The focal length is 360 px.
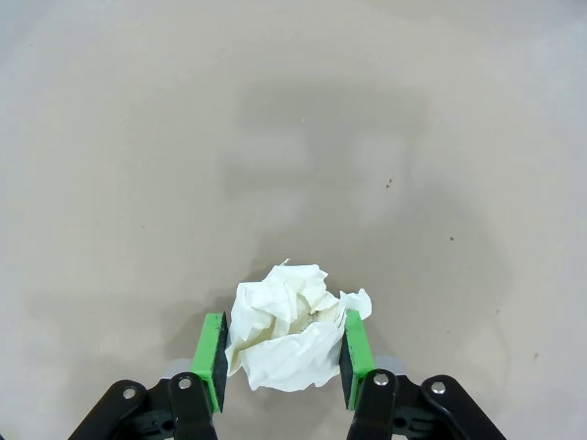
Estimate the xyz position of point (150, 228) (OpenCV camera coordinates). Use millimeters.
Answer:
(-65, 4, 155)

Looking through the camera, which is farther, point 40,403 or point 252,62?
point 40,403

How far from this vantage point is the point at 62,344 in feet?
0.562

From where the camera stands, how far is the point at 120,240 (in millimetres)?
157

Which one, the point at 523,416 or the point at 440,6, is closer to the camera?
the point at 440,6

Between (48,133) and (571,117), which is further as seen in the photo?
(48,133)

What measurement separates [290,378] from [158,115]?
0.125 m

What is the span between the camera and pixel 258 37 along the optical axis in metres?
0.139

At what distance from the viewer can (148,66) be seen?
0.473 ft

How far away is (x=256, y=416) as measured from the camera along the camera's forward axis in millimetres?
166

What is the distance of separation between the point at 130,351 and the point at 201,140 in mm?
115

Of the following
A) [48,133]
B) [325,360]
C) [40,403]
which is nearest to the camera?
[325,360]

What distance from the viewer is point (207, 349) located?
0.379ft

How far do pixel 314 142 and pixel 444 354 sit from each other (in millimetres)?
116

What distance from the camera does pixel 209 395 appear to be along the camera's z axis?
4.04 inches

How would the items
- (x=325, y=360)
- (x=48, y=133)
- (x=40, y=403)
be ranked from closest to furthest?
(x=325, y=360)
(x=48, y=133)
(x=40, y=403)

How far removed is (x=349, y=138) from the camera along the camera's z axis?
14.2 centimetres

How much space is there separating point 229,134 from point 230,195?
1.04 inches

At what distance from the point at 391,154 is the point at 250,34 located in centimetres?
7.9

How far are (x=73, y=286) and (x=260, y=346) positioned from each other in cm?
11.4

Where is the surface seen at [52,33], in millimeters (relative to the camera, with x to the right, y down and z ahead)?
(-131, -104, 145)

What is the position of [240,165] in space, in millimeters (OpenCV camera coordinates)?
(-22, -23, 148)

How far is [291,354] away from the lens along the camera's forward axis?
0.410ft
